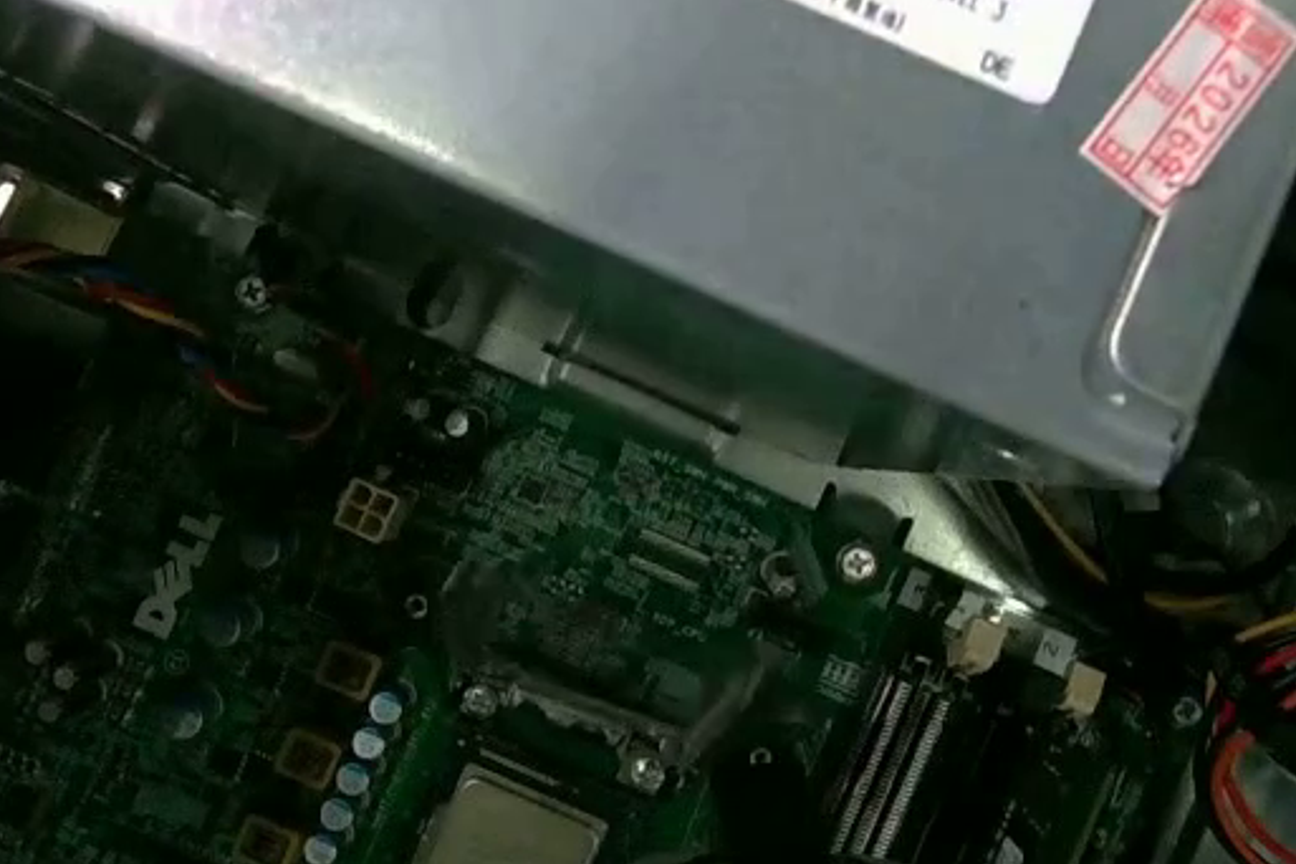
1. With the red-and-white sticker as the goal, is the required motion of the cpu to the left or to the right in the image?
right
2. In the wrist camera image, does the red-and-white sticker need to be moved right or left to be at the grey power supply?
left
3. quick one: in the image, would the cpu go down or up to get to the grey power supply?
up
4. Hey, can you tell me whether the cpu is closer to the camera or farther from it than the red-and-white sticker?
farther
5. Down or up: in the picture, where is the cpu compared with the red-and-white sticker?
down
6. The cpu is fixed. To meet it, should the grey power supply go farther from the camera or closer to the camera? Reply with one of those two words.
farther
